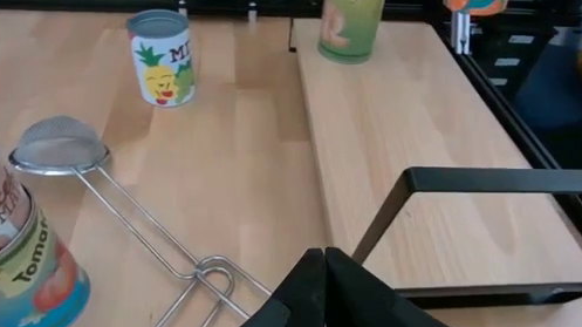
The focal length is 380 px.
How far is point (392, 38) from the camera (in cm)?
50.3
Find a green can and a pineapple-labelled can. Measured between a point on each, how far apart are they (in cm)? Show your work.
Green can: pixel (350, 11), depth ≈ 40.3 cm
Pineapple-labelled can: pixel (158, 27), depth ≈ 39.5 cm
Difference across the image ≈ 20.3 cm
Depth difference = 40.3 - 39.5 = 0.8 cm
Straight-line distance = √(difference across the image² + depth difference²) = √(20.3² + 0.8²) = 20.3 cm
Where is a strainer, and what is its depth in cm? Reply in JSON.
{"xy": [62, 150], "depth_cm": 34.3}
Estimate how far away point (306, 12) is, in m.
0.613
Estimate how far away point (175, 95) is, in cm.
43.3
